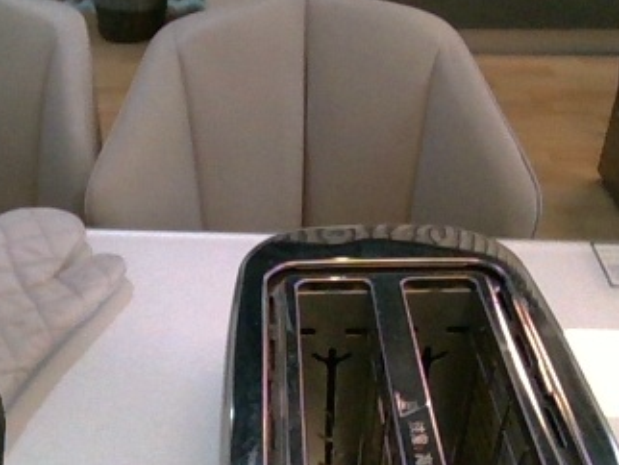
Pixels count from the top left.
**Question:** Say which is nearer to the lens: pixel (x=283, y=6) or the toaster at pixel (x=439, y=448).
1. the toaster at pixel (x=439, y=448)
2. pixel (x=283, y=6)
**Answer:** 1

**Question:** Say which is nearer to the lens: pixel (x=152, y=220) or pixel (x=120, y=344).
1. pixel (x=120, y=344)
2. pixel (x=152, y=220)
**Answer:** 1

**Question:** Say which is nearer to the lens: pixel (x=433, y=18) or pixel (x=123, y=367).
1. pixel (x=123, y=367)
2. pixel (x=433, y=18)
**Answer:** 1

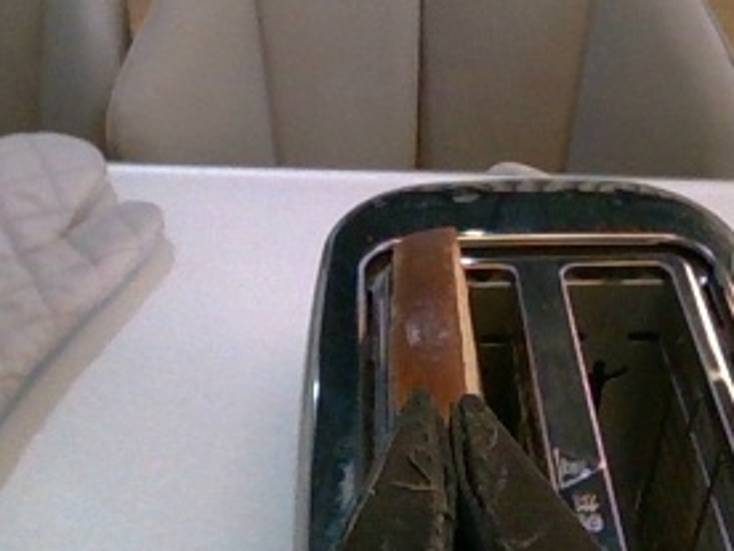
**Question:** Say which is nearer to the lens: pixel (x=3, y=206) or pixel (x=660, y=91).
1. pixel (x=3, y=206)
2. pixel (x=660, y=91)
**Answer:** 1

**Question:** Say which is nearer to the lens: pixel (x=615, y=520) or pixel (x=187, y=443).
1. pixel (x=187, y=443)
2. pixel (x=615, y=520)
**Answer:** 2

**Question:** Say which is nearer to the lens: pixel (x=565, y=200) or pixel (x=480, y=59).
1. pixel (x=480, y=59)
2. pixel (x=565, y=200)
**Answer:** 2

